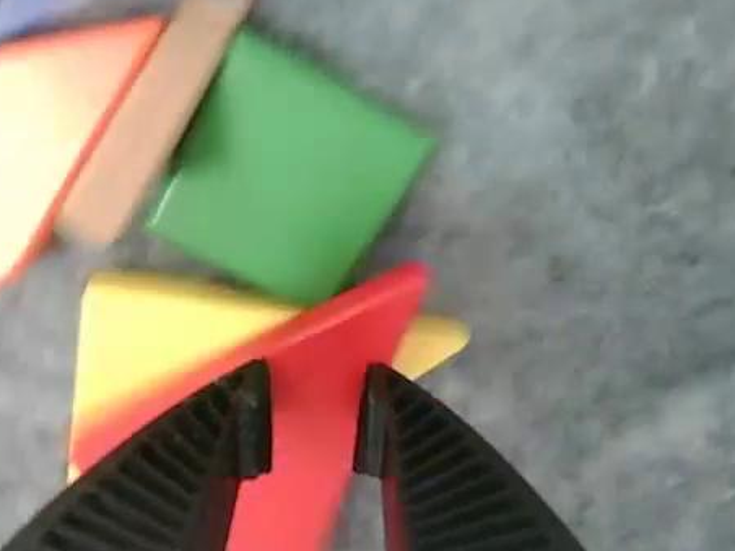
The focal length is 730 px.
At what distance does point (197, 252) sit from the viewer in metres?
0.122

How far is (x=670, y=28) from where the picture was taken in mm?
122

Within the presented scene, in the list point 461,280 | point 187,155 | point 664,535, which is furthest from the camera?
point 664,535

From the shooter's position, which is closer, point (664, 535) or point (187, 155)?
point (187, 155)

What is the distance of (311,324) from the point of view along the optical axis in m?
0.125

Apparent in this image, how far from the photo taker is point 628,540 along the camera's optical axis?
15.9cm

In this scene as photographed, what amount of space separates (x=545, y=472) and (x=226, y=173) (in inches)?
3.49

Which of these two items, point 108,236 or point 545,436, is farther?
point 545,436

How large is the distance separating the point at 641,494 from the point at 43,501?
0.401ft

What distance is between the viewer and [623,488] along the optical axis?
0.507 ft

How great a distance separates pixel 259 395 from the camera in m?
0.115

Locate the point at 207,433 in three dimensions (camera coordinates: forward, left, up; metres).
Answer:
(0.106, 0.023, -0.023)

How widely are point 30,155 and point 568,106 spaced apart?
88 millimetres

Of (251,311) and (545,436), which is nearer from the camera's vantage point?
(251,311)

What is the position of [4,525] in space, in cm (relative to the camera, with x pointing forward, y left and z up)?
(14.8, 7.5, -5.2)

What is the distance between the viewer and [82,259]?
12.9cm

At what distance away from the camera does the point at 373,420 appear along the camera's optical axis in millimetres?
117

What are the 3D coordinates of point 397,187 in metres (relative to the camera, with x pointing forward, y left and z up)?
(0.120, -0.005, 0.014)

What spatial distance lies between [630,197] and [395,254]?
42 mm

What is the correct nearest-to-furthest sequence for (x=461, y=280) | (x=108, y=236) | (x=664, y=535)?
(x=108, y=236) < (x=461, y=280) < (x=664, y=535)

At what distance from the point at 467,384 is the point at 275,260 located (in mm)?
47

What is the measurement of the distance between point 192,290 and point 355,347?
3.1 centimetres

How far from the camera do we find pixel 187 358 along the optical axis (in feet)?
0.421
